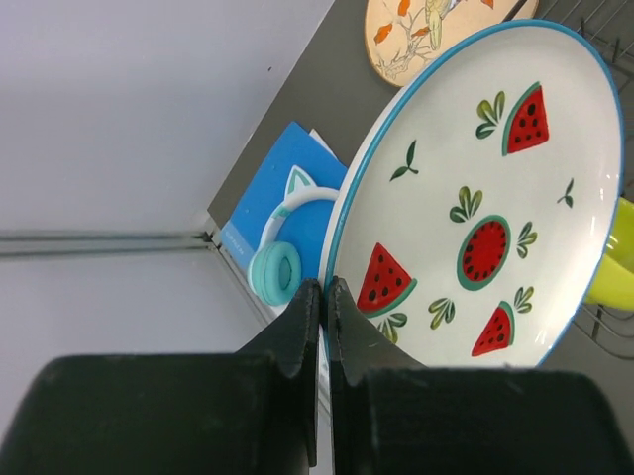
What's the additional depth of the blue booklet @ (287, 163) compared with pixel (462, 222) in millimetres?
404 mm more distance.

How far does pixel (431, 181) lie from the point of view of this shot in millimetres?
Close to 165 mm.

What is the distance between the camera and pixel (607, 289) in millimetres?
Depth: 272 mm.

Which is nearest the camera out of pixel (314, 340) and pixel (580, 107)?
That would be pixel (314, 340).

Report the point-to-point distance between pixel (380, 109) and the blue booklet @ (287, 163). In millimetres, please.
About 163 mm apart.

